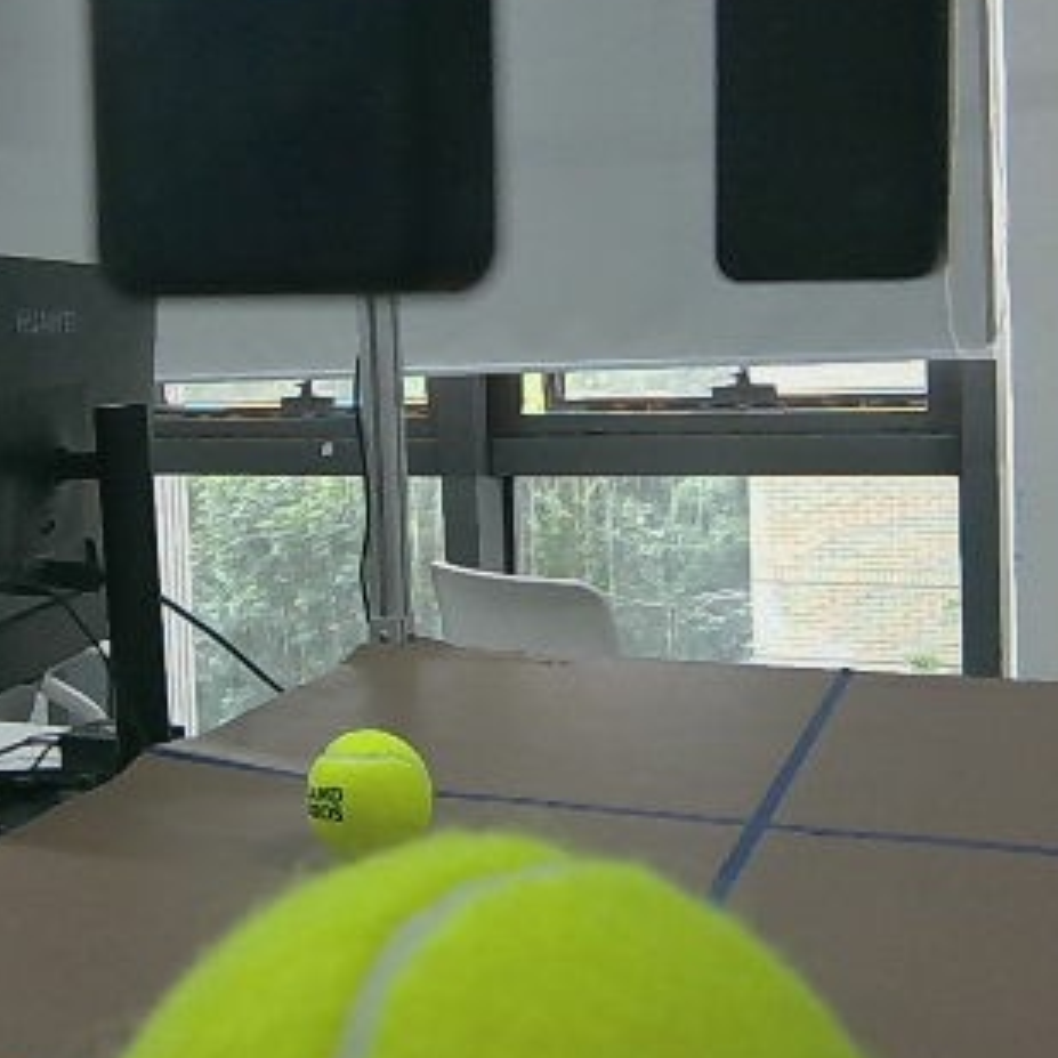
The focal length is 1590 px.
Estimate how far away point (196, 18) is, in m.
0.12
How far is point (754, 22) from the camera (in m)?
0.19
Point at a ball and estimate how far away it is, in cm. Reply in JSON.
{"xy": [368, 799], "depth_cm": 83.5}
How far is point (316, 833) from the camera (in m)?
0.89
